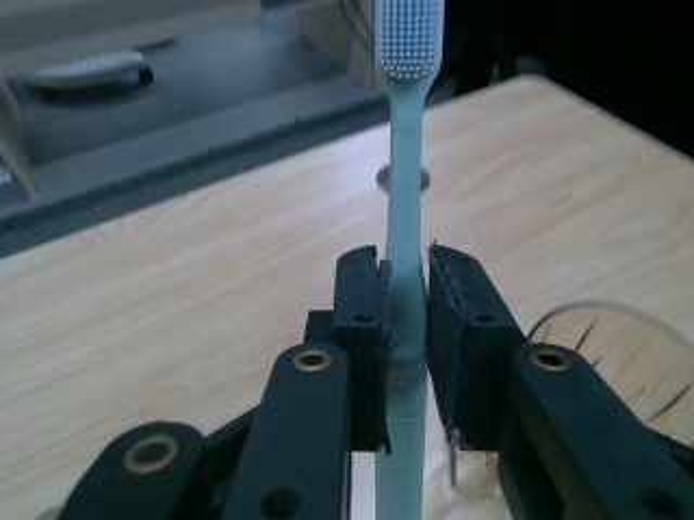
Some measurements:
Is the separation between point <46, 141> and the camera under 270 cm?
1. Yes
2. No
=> 1.
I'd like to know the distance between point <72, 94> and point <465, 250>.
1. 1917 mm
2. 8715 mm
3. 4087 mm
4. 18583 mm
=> 1.
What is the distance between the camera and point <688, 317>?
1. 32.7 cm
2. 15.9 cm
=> 1.
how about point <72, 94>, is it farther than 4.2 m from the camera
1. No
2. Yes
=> 1.
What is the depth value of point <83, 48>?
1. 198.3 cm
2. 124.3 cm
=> 2.
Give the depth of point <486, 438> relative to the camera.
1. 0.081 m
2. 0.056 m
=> 1.
